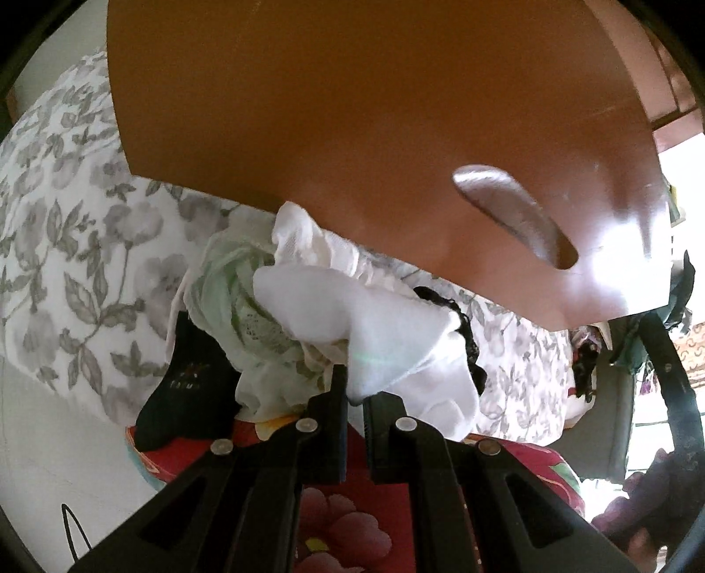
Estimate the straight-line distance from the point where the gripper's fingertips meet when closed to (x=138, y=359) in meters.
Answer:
0.175

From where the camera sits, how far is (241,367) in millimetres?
128

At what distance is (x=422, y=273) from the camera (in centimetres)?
31.3

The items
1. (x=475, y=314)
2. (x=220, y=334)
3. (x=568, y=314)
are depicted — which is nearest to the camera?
(x=220, y=334)

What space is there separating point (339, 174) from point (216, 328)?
0.090 meters

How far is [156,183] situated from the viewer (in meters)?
0.195

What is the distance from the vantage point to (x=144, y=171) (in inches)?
3.44

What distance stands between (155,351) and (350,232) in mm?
179

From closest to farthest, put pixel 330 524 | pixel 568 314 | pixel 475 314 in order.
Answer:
1. pixel 330 524
2. pixel 568 314
3. pixel 475 314

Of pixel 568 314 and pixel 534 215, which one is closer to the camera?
pixel 534 215

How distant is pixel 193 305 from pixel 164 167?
0.068 m

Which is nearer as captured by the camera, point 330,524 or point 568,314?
point 330,524

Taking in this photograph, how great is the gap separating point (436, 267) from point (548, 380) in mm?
488

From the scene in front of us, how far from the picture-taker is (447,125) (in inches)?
2.51

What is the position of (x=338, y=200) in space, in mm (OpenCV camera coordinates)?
(-5, -42, 106)

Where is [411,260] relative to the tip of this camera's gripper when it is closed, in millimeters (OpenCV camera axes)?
(33, -58, 15)

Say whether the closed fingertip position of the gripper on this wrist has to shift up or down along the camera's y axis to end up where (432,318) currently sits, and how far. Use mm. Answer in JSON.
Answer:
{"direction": "up", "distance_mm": 29}

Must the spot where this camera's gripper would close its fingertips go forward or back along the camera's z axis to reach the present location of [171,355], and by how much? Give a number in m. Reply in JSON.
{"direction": "forward", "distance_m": 0.047}

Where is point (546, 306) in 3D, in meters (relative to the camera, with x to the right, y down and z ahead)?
(0.153, 0.003, 0.172)

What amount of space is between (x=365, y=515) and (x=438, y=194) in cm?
12.4

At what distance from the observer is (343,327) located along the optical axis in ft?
0.293

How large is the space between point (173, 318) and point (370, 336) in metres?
0.176

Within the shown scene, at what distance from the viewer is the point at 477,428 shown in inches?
12.09

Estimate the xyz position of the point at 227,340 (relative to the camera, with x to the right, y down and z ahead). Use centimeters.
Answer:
(-6.1, 1.9, 12.3)

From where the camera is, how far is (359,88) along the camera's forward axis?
0.057 meters

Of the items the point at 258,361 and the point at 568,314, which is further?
the point at 568,314

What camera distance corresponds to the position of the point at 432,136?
2.72 inches
